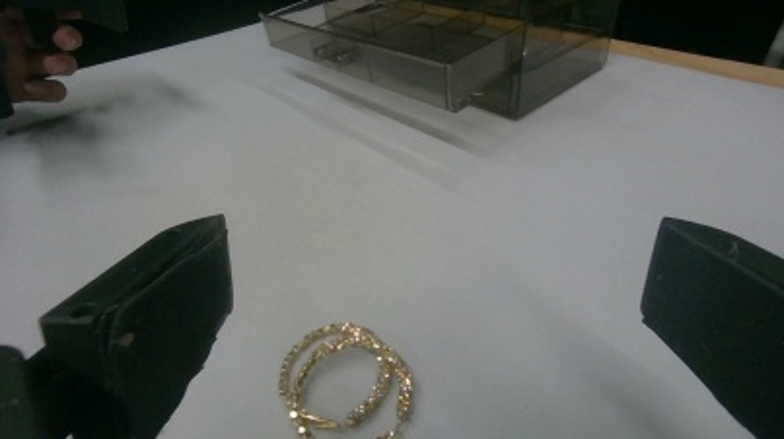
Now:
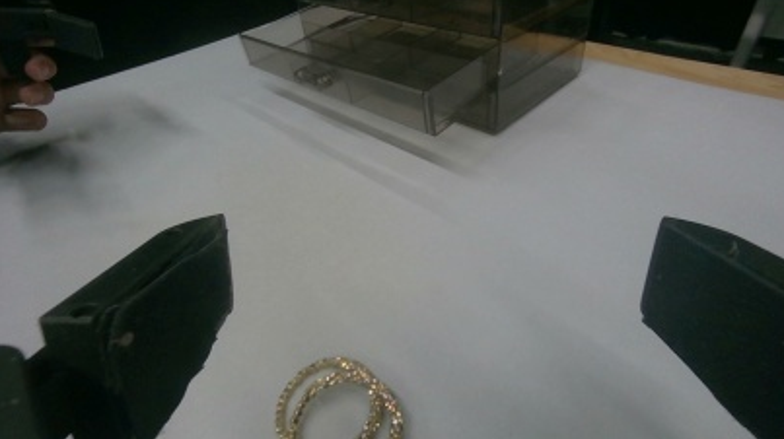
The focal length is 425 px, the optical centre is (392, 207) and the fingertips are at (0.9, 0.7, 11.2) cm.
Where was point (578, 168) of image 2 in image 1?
[601, 154]
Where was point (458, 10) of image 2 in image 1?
out of view
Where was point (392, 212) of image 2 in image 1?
[407, 189]
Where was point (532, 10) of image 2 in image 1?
out of view
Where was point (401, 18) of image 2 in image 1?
[425, 0]
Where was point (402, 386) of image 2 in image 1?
[413, 355]
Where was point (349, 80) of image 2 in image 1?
[369, 59]
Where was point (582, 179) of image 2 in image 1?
[604, 166]
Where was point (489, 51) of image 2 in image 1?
[514, 31]
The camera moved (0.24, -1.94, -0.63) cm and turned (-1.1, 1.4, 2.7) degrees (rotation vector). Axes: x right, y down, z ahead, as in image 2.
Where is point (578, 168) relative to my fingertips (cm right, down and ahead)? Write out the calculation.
In image 1: (601, 154)
Lens distortion: small
Without the rotation = (601, 154) rotated by (1.1, -1.4, -2.7) degrees = (586, 137)
Parallax in y = 137 - 168 = -31 px
Pixels from centre = 137 - 207 = -70 px
Depth = (focal length · move down - pixels from centre · move ahead) / parallax = (425 · (-1.94) - (-70) · (-0.63)) / (-31) = (-824.5 - 44.1) / (-31) = -868.6 / (-31) = 28.0 cm
Right of the camera = (x - centre x) · depth / focal length = (578 - 392) · 28.0 / 425 = 12.3 cm
Down from the camera = (y - centre y) · depth / focal length = (168 - 207) · 28.0 / 425 = -2.6 cm
From the fingertips = (right, down, depth) - fingertips = (12.3, -2.6, 28.0) - (0.9, 0.7, 11.2) = (11.4, -3.3, 16.8) cm
Would the fingertips close on that exact spot? no
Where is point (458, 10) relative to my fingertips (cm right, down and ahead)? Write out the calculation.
In image 1: out of view, so can't triangulate
Depth ≈ 28.7 cm
Right of the camera = (x - centre x) · depth / focal length = (458 - 392) · 28.7 / 425 = 4.5 cm
Down from the camera = (y - centre y) · depth / focal length = (10 - 207) · 28.7 / 425 = -13.3 cm
From the fingertips = (right, down, depth) - fingertips = (4.5, -13.3, 28.7) - (0.9, 0.7, 11.2) = (3.6, -14.0, 17.5) cm
Would the fingertips close on that exact spot? no
